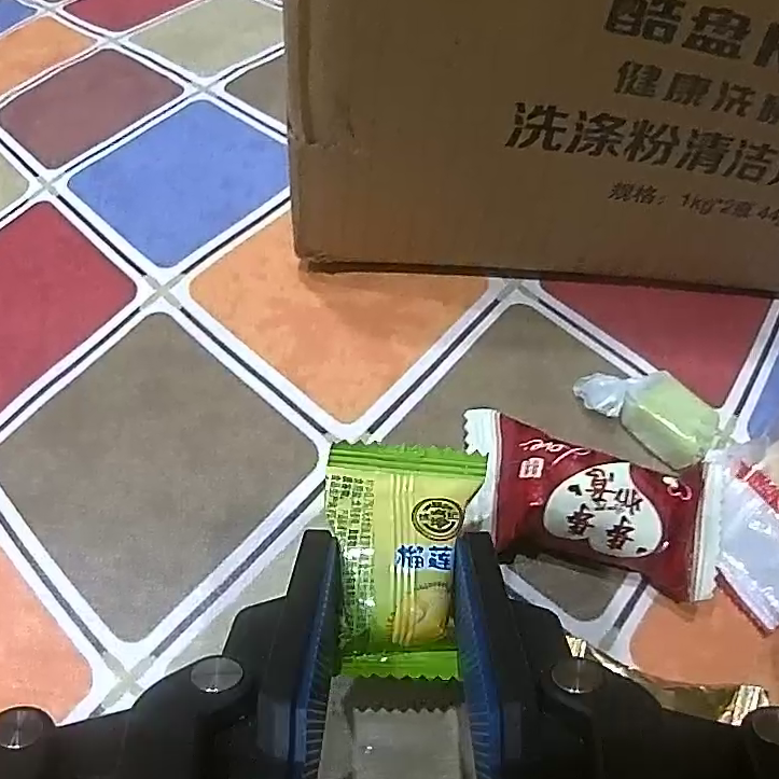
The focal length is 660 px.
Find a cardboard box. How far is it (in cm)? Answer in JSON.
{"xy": [627, 8], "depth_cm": 11.6}
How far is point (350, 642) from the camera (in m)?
0.110
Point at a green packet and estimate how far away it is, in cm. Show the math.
Position in the image: (393, 499)
Edge pixels: (393, 675), (407, 446)
Size in the image = sqrt((407 - 393)^2 + (675 - 446)^2) = 229 px
Physical size: about 4.3 cm
Depth = focal length * physical size / size in the image = 660 * 4.3 / 229 = 12.4 cm
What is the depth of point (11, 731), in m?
0.060
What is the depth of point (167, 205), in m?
0.205
